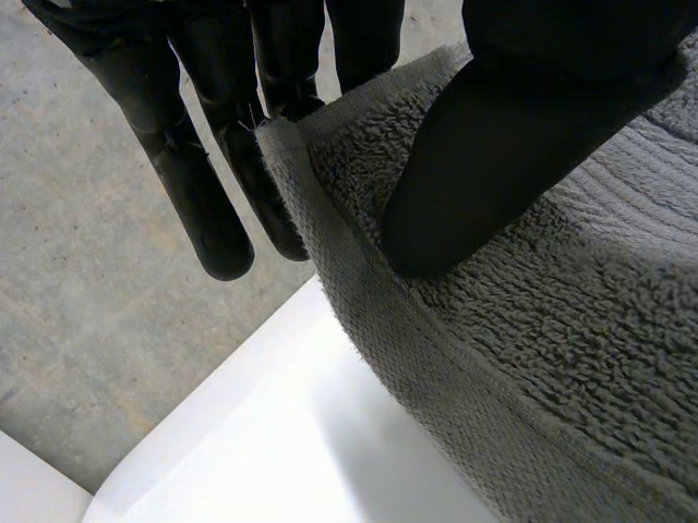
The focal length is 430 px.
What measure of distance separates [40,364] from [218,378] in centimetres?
19.1

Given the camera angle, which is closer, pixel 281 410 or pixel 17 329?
pixel 281 410

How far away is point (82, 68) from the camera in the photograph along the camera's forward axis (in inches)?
17.41

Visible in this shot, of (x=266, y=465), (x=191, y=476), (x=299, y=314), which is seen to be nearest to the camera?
(x=266, y=465)

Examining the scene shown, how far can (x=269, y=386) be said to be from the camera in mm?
335

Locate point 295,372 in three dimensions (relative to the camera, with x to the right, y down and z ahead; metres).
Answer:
(-0.041, 0.080, 0.322)

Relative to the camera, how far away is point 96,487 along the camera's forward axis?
0.478 m

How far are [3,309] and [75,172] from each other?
0.161 meters

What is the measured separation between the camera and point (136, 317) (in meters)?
0.481

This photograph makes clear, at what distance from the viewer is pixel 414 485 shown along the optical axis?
157 millimetres

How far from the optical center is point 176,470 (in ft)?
1.107

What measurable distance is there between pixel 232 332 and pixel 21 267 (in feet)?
0.751

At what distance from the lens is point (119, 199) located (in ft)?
1.523

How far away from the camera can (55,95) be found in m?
0.437

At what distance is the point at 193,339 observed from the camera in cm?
50.1

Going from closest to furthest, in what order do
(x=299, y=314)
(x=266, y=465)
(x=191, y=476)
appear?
(x=266, y=465) → (x=191, y=476) → (x=299, y=314)

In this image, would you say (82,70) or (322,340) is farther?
(82,70)

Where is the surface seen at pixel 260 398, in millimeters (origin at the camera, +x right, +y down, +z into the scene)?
(-69, 103, 329)

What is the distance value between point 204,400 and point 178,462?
0.094 m

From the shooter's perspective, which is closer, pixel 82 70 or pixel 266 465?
pixel 266 465

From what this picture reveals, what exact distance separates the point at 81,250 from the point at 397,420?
0.417m

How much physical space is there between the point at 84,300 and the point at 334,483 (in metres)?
0.399

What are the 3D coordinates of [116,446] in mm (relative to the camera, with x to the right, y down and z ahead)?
(-268, 208, 486)
